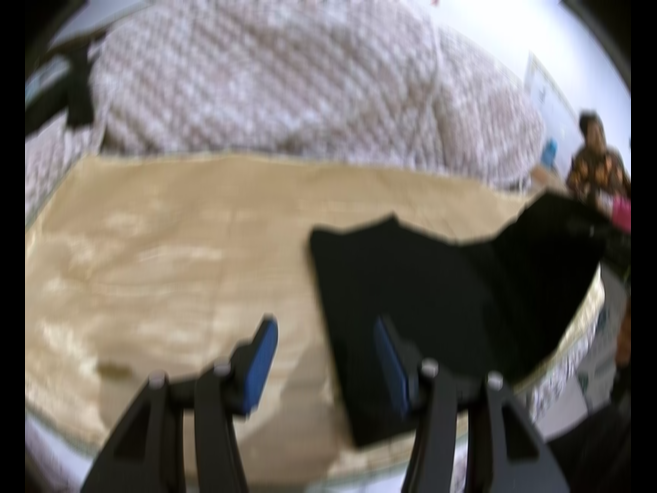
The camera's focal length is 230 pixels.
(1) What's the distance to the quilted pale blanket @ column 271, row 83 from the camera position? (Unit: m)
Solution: 0.366
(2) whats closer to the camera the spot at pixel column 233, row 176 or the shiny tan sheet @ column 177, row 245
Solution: shiny tan sheet @ column 177, row 245
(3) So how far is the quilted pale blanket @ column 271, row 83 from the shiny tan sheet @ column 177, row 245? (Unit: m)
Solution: 0.384
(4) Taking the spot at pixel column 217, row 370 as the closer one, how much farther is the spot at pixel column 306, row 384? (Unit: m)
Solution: 0.067
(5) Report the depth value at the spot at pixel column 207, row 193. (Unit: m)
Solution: 0.286
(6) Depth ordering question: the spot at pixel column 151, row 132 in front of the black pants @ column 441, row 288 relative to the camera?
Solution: no
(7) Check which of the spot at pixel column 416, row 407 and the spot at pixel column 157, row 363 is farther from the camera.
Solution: spot at pixel column 157, row 363
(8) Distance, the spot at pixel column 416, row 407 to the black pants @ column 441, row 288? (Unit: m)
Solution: 0.175
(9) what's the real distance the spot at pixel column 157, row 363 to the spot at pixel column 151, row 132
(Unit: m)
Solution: 0.471
